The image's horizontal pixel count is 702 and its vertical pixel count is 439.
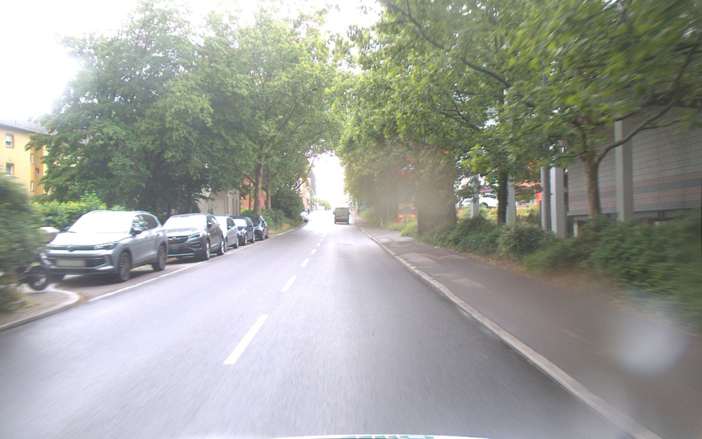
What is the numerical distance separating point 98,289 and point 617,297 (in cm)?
1031

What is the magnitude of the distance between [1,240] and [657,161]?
2430 cm

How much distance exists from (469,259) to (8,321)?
13.6 m

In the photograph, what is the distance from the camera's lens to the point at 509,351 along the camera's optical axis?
673cm

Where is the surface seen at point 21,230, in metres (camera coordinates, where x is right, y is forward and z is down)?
(-4.66, 8.22, 0.19)

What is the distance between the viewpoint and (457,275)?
1448cm

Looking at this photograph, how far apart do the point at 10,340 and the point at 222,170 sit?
31279 mm

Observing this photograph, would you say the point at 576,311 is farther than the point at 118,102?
No

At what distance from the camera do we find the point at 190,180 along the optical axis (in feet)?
135

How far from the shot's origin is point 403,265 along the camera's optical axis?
61.5 ft

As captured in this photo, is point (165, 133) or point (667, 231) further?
point (165, 133)

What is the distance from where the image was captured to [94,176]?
40.0 metres

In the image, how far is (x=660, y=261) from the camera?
9240 mm

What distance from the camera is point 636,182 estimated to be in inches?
1041

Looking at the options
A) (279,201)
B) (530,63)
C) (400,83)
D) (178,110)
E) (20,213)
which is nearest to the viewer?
(530,63)

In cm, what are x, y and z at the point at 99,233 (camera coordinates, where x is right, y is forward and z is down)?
(-627, 1437, 42)

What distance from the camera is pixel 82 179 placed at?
35192mm

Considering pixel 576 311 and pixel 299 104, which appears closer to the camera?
pixel 576 311

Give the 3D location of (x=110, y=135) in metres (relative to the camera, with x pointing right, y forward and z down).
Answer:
(-13.78, 33.03, -4.26)

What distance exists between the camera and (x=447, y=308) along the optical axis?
9.99 m

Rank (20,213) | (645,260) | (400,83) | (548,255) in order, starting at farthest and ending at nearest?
(400,83), (548,255), (645,260), (20,213)

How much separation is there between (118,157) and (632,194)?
1040 inches

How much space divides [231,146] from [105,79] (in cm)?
835
